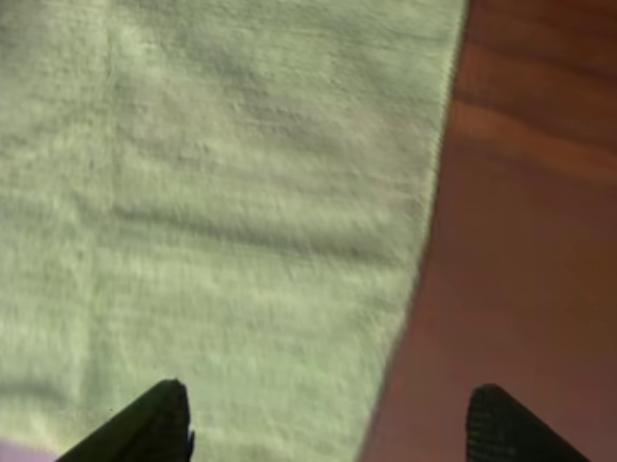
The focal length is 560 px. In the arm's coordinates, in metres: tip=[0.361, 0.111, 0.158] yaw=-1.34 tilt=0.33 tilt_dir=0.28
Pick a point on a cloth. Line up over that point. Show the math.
Cloth: at (128, 176)
Spot straight below the gripper: (332, 261)
Error right in the image: about -0.097 m
Error up in the image: about 0.040 m
Image right, in the arm's axes = (cos(yaw), sin(yaw)) = (cos(-1.34), sin(-1.34)) = (0.229, -0.973)
Image up, in the arm's axes = (-sin(yaw), cos(yaw)) = (0.973, 0.229)
Move = error right * image right + error up * image up = -0.097 * (0.229, -0.973) + 0.040 * (0.973, 0.229) = (0.017, 0.104) m
New position = tip + move = (0.361, 0.111) + (0.017, 0.104) = (0.378, 0.215) m
Distance to move = sqrt(0.017^2 + 0.104^2) = 0.105 m
Lined up to begin with (within 0.02 m)? 0.105 >= 0.02, so no
